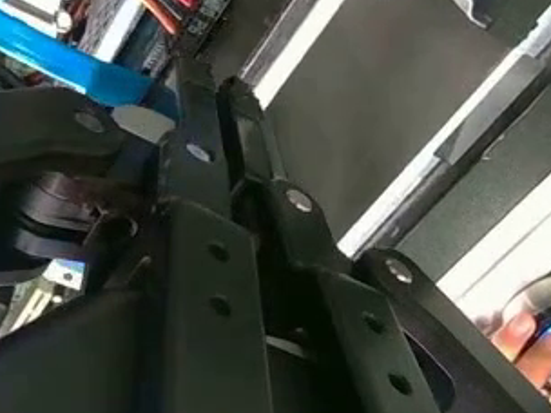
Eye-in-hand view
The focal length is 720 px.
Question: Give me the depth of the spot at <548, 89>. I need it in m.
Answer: 0.166

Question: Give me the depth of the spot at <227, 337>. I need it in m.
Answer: 0.082

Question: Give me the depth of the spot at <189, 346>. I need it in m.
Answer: 0.077

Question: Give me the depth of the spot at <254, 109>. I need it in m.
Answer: 0.157

